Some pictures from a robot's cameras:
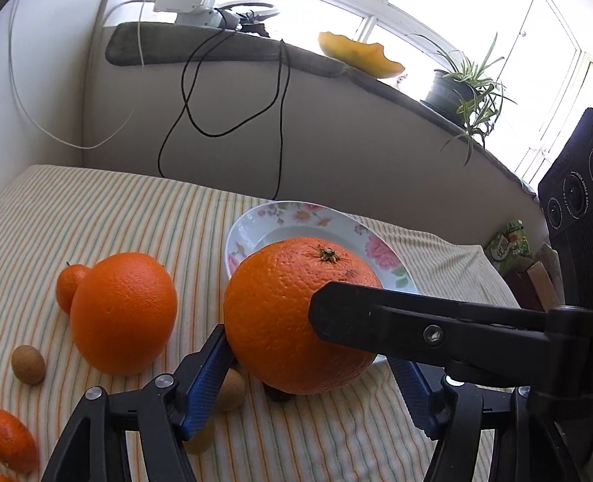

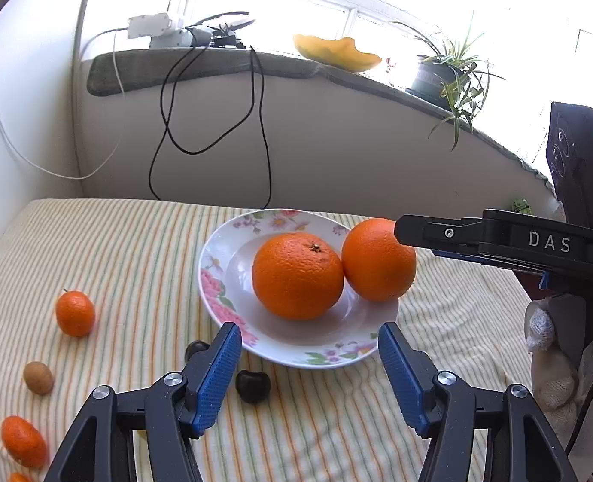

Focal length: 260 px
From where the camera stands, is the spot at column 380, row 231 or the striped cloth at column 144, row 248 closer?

Looks like the spot at column 380, row 231.

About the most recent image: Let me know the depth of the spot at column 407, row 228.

Its depth is about 6.0 inches.

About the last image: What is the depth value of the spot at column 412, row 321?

Maybe 9.4 inches.

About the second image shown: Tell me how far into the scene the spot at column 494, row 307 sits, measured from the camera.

11.2 inches.

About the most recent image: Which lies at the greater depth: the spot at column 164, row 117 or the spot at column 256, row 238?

The farther one is the spot at column 164, row 117.

